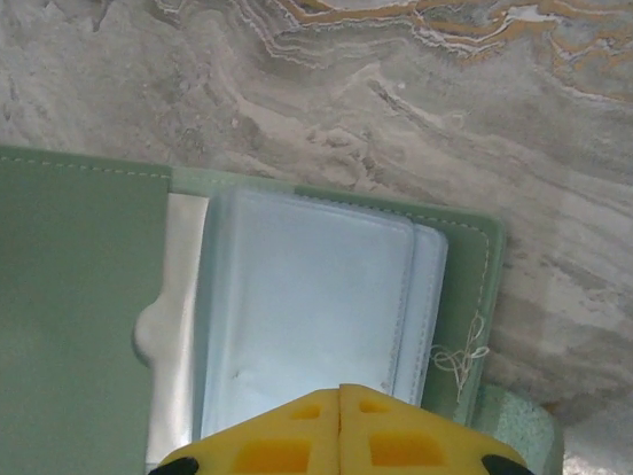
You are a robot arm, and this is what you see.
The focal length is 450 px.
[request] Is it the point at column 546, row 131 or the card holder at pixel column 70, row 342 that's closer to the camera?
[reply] The point at column 546, row 131.
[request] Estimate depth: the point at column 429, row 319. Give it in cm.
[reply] It's about 10.8 centimeters away.
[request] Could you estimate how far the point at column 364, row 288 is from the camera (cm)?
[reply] 11.4 centimeters, roughly.
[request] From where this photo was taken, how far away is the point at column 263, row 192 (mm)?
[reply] 129 millimeters or so.
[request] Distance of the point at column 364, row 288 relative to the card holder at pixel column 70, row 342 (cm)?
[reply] Roughly 8.8 centimeters.
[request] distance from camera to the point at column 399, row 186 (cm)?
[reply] 11.6 centimeters, roughly.
